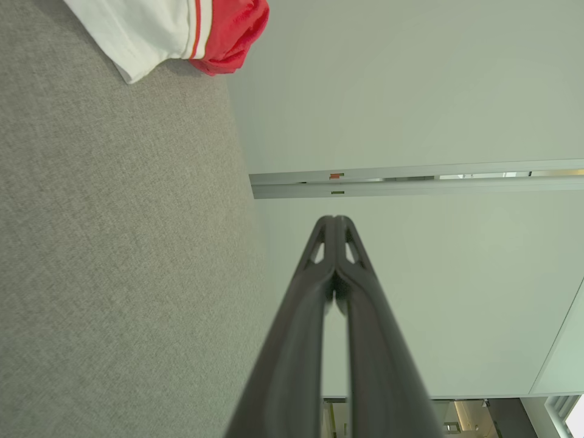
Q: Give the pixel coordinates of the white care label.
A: I can't answer that: there isn't a white care label in the photo.
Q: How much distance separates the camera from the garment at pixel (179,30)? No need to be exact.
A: The camera is 20cm from the garment at pixel (179,30).
